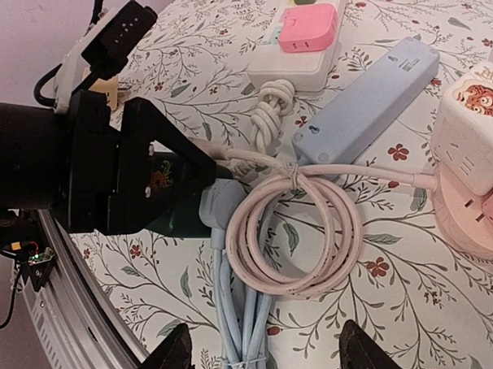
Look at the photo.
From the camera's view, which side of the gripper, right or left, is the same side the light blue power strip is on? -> right
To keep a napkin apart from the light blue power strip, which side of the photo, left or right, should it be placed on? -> left
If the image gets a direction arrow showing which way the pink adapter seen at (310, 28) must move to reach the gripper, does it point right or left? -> left
